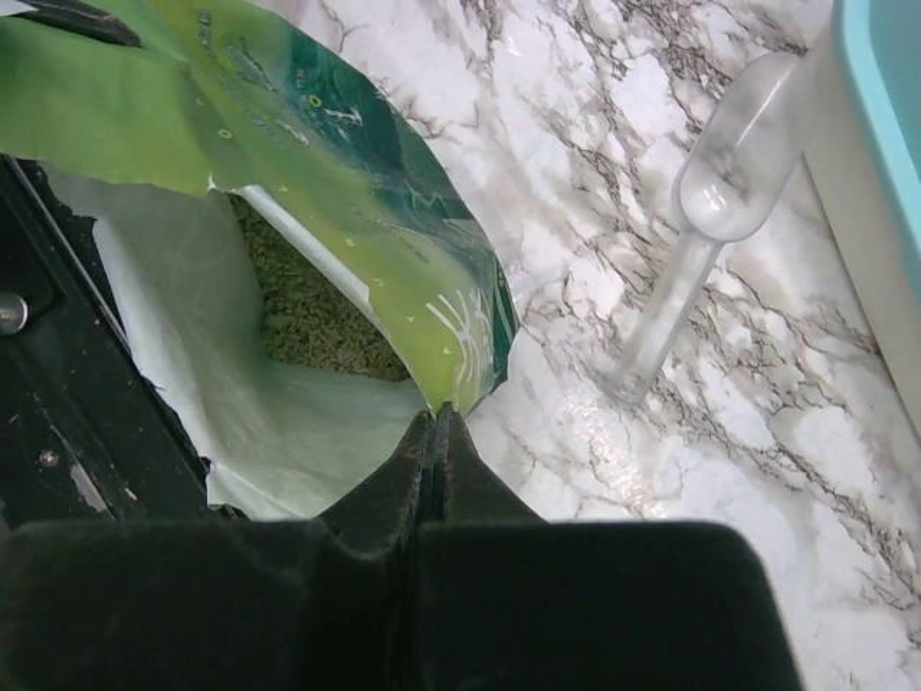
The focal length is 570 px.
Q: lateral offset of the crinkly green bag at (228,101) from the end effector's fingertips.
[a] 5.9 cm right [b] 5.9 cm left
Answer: b
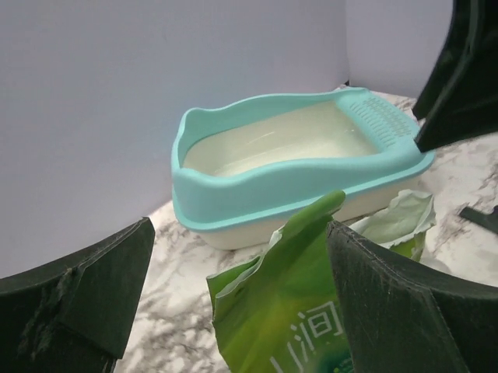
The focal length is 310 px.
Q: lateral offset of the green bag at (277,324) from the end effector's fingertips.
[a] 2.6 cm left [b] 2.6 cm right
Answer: b
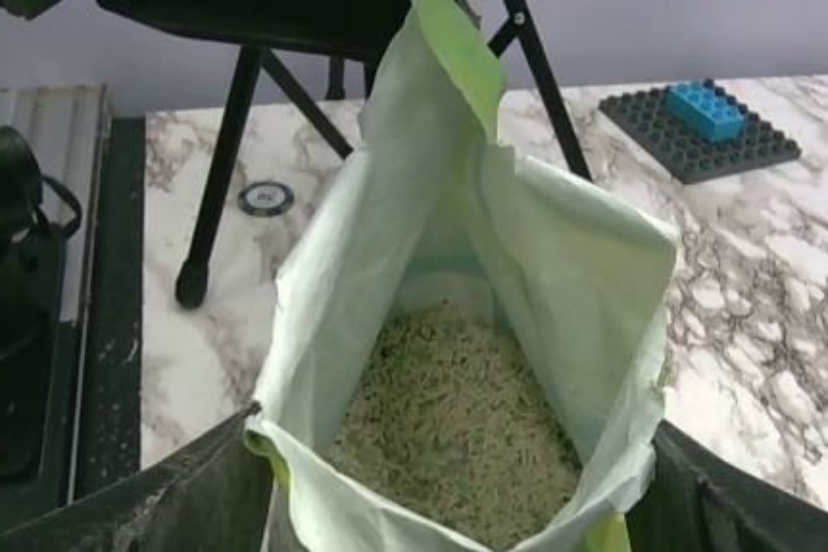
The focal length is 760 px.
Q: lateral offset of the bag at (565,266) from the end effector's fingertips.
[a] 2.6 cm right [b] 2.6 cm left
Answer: a
